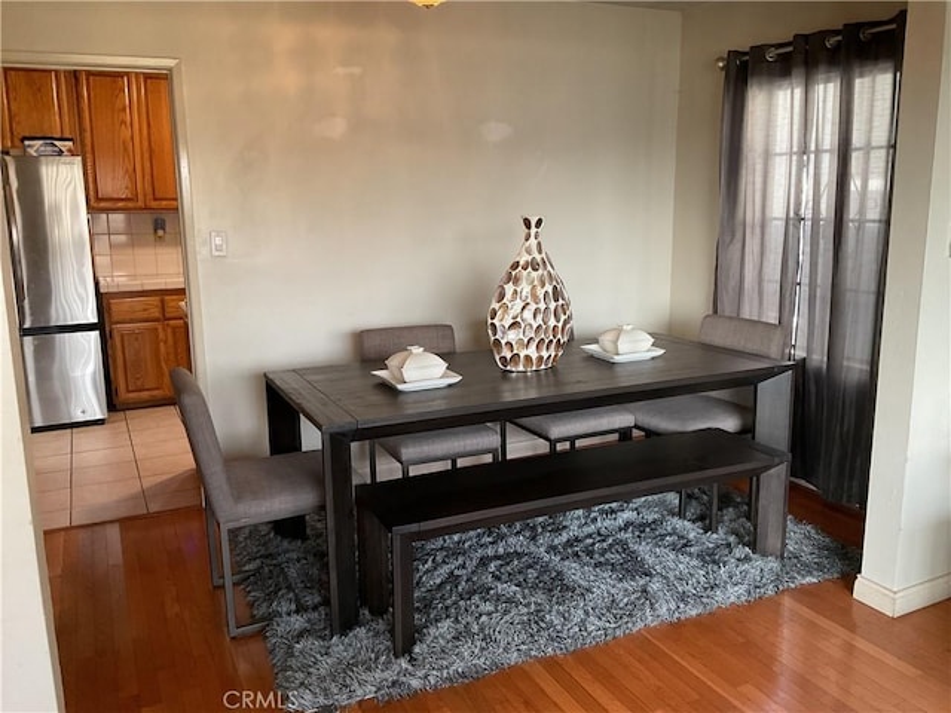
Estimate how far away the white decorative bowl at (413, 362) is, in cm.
276.8
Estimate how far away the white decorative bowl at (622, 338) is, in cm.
318.9
